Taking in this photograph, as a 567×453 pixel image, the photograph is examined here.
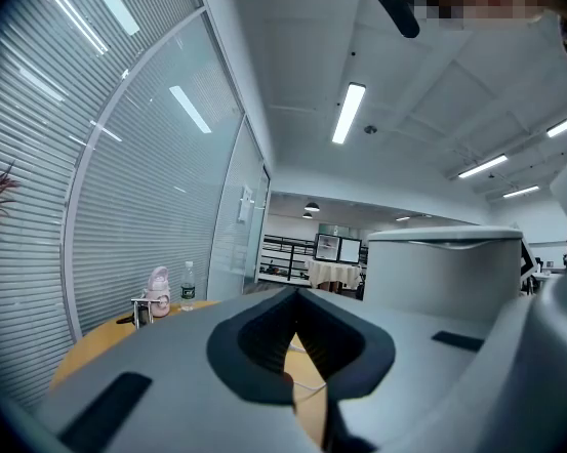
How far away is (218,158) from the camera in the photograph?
3.841ft

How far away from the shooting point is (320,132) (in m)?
3.001

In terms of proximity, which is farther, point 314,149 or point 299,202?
point 299,202

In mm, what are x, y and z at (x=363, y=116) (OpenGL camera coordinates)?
(1536, 2138, -2344)

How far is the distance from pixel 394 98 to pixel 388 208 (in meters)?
2.436

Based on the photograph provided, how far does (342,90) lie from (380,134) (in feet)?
4.731

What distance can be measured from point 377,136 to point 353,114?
1.779 m

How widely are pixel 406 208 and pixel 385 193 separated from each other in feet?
2.350

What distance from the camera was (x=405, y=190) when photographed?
126.82 inches

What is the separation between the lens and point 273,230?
495.5 centimetres

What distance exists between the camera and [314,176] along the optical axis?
341.7 centimetres

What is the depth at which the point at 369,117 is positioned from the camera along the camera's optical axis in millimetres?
2321

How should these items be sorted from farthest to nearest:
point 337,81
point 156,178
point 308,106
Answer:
1. point 308,106
2. point 337,81
3. point 156,178

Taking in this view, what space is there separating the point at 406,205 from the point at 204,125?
14.177 ft

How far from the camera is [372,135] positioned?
9.140 ft

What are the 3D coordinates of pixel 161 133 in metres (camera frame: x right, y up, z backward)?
(-0.613, 0.443, -0.581)

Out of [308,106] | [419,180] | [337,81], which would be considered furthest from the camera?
[419,180]

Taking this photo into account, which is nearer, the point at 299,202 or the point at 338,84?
the point at 338,84

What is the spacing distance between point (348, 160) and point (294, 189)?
1.526 meters

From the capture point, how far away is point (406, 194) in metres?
3.213

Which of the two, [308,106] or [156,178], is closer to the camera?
[156,178]

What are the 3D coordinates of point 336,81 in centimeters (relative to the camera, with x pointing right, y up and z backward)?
(80.4, 226.8, -174.4)

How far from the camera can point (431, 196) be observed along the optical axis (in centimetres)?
314.8
